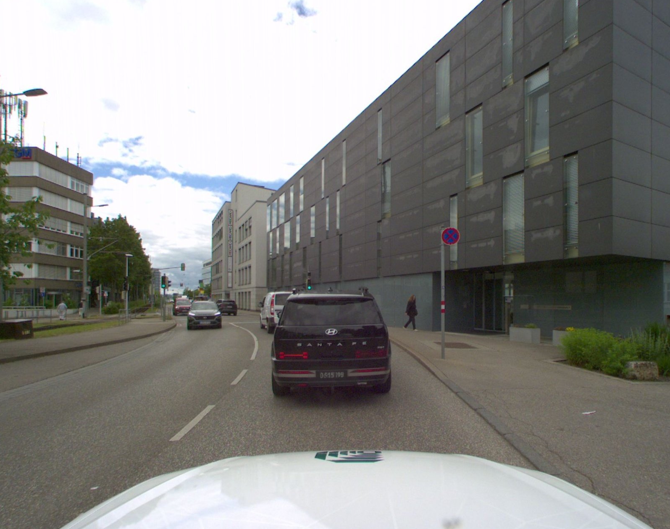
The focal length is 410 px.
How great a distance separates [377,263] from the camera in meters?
23.7

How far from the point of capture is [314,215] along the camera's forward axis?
3472cm

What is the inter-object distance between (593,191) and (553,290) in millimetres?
5560

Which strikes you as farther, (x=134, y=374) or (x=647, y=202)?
(x=647, y=202)

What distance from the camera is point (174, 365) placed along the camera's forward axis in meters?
9.82

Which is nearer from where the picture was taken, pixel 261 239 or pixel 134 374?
pixel 134 374

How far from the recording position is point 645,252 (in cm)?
1214

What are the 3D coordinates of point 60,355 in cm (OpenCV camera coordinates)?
(-809, 267, 1202)

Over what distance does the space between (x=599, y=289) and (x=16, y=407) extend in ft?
55.7

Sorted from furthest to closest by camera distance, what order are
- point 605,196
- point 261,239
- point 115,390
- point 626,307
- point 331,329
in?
point 261,239 > point 626,307 > point 605,196 > point 115,390 > point 331,329

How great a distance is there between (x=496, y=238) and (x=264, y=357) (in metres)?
9.68

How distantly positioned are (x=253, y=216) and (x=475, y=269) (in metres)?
41.8

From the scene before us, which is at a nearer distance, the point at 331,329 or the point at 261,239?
the point at 331,329

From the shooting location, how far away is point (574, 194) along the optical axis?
41.4ft

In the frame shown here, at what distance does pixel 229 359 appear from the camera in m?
10.6

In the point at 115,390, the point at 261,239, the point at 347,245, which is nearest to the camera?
the point at 115,390

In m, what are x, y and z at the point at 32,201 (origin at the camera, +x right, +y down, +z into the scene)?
(-8.41, -1.70, 11.66)

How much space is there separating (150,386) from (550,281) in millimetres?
15242

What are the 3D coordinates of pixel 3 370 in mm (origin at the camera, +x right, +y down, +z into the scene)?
(-7578, 2403, 9314)

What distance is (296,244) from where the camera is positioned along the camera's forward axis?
38.2 m

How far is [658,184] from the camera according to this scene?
497 inches

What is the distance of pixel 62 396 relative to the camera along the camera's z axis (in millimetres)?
6806

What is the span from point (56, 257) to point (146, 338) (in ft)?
167
